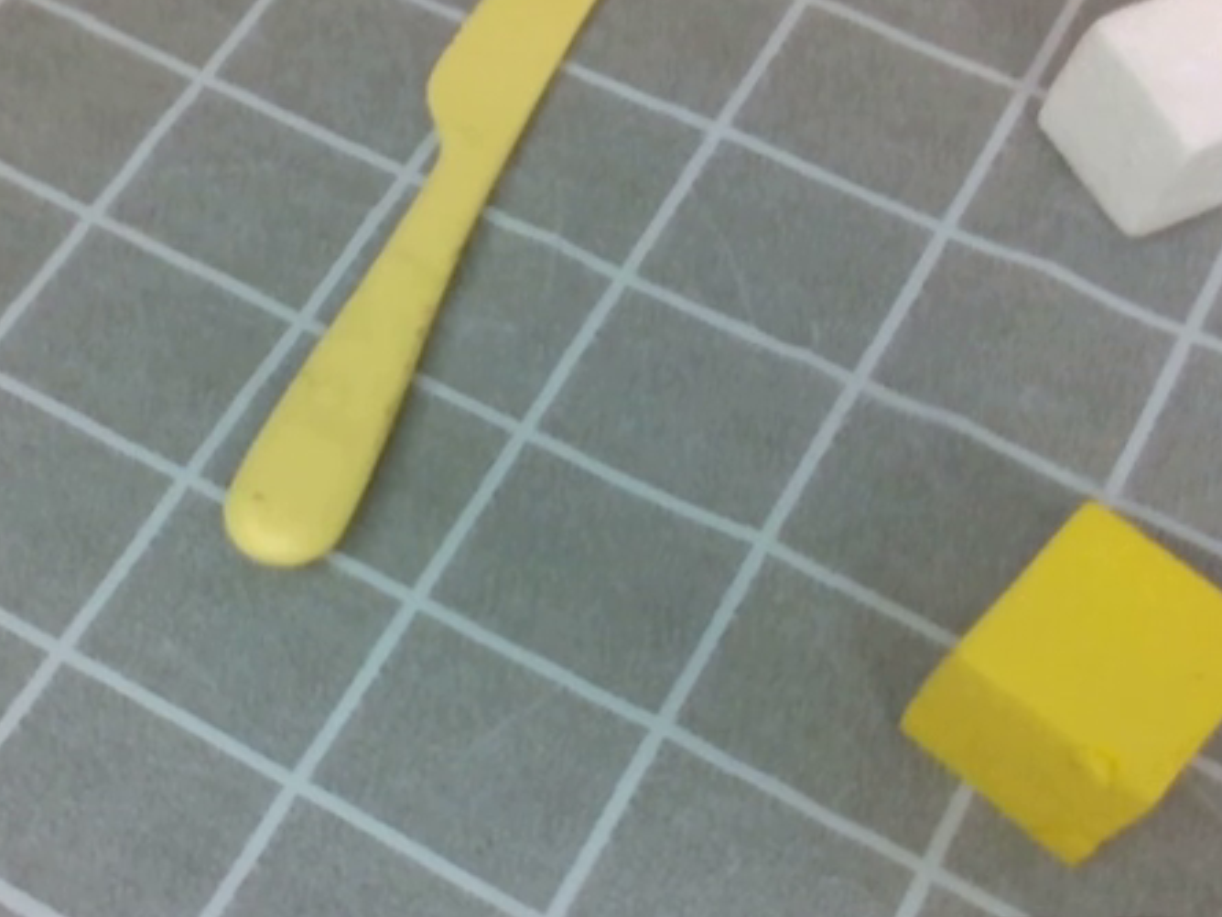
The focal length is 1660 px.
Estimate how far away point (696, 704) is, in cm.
27.4
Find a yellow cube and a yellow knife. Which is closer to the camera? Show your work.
Yellow cube: pixel (1113, 660), depth ≈ 24.0 cm
Yellow knife: pixel (308, 468), depth ≈ 28.3 cm
Comparison: 24.0 < 28.3
Answer: yellow cube
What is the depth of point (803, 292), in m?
0.306
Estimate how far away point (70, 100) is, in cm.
32.6
